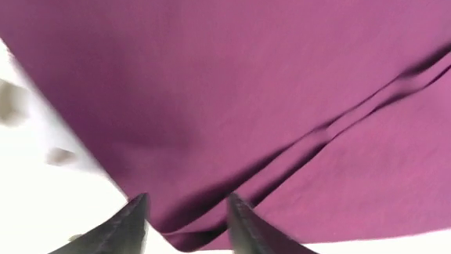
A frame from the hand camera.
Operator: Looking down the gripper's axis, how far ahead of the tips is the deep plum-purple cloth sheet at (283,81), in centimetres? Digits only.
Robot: 6.1
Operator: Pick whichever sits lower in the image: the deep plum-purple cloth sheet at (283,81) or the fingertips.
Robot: the fingertips
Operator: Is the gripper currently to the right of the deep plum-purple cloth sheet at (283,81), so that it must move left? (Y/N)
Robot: N
